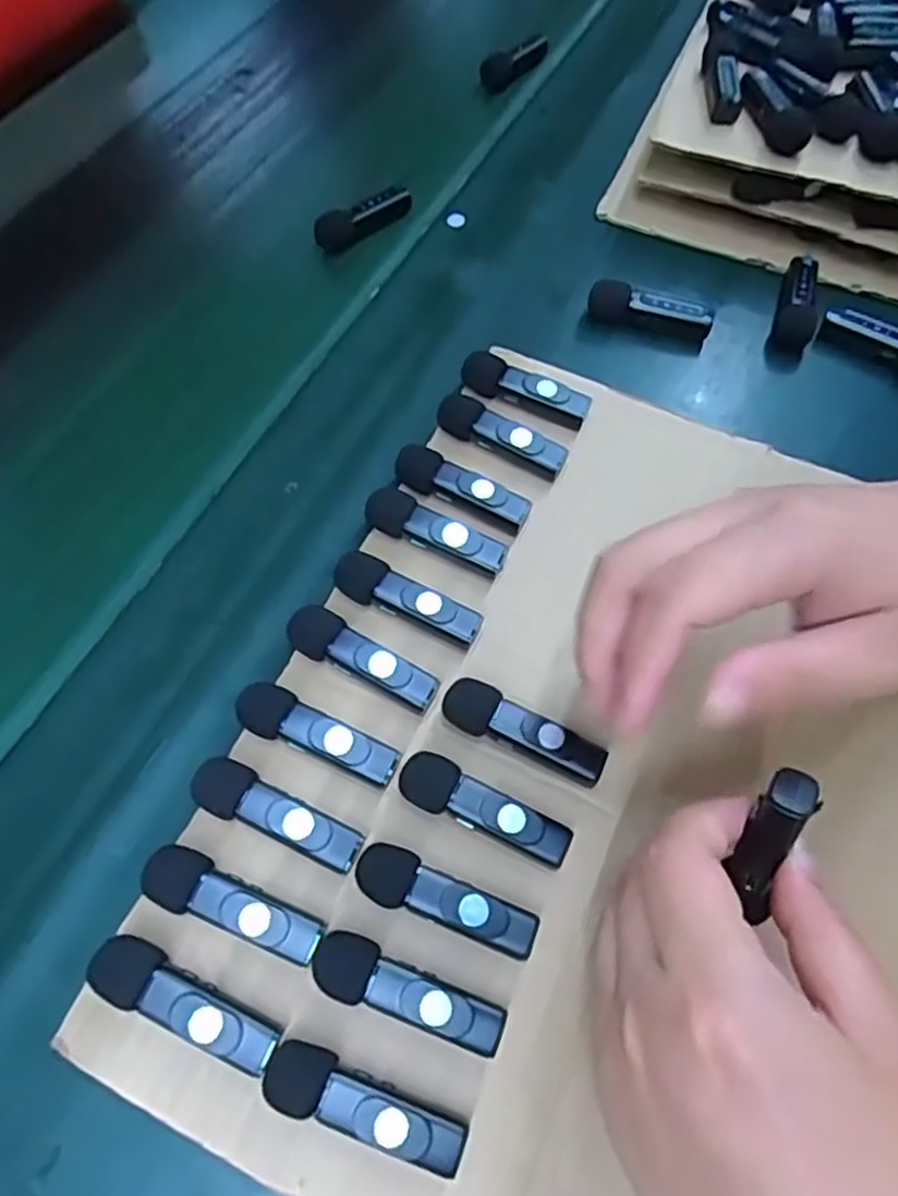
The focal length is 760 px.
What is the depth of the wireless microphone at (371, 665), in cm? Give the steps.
Opposite edges: (292, 617), (431, 701)
Physical size across the line of sight: about 6.5 cm
Apparent size = sqrt((431 - 292)^2 + (701 - 617)^2) = 162 px
Distance from the camera = focal length * physical size / apparent size = 760 * 6.5 / 162 = 30.5 cm
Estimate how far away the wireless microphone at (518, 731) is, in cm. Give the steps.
Opposite edges: (444, 694), (604, 765)
Physical size across the line of sight: about 6.7 cm
Apparent size = sqrt((604 - 444)^2 + (765 - 694)^2) = 175 px
Distance from the camera = focal length * physical size / apparent size = 760 * 6.7 / 175 = 29.1 cm
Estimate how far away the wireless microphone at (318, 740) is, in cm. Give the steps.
Opposite edges: (238, 698), (396, 765)
Physical size across the line of sight: about 6.5 cm
Apparent size = sqrt((396 - 238)^2 + (765 - 698)^2) = 172 px
Distance from the camera = focal length * physical size / apparent size = 760 * 6.5 / 172 = 28.7 cm
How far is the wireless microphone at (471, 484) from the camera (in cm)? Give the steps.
Opposite edges: (397, 456), (525, 520)
Physical size across the line of sight: about 6.4 cm
Apparent size = sqrt((525 - 397)^2 + (520 - 456)^2) = 143 px
Distance from the camera = focal length * physical size / apparent size = 760 * 6.4 / 143 = 34.0 cm
